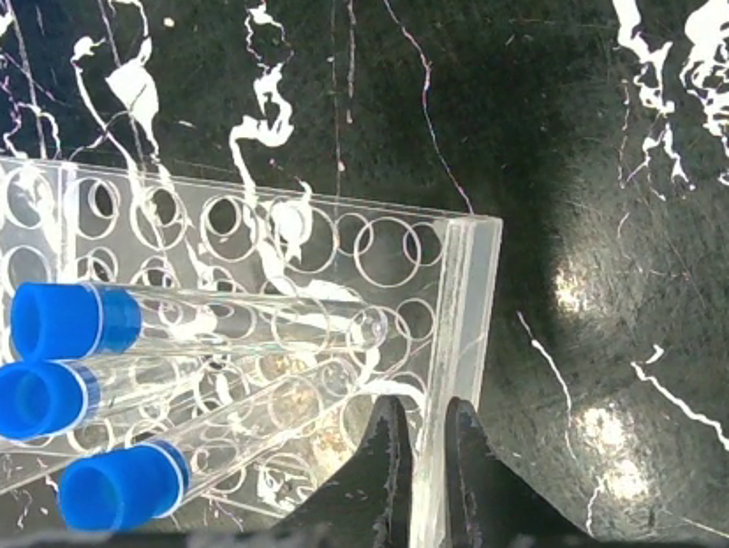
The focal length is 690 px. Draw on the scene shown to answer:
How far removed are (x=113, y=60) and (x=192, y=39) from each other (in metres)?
0.026

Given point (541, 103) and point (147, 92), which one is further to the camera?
point (147, 92)

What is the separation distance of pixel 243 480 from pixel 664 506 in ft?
0.461

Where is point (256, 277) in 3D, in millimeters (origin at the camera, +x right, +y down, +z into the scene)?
(-34, 1, 223)

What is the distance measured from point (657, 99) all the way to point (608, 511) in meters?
0.129

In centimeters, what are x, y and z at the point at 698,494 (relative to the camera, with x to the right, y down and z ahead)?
(10.7, 7.1, 20.7)

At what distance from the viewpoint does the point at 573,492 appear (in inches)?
8.46

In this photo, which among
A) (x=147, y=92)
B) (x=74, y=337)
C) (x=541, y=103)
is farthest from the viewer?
(x=147, y=92)

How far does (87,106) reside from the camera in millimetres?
227

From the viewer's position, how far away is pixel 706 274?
19.7 centimetres

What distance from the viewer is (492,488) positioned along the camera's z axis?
92 millimetres

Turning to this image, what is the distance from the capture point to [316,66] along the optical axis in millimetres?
211

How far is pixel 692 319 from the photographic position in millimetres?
200

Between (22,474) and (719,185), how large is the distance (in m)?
0.196

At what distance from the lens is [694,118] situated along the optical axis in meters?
0.192

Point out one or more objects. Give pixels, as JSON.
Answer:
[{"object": "clear tube rack", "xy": [467, 303]}]

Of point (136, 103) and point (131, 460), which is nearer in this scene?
point (131, 460)

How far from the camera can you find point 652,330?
203mm
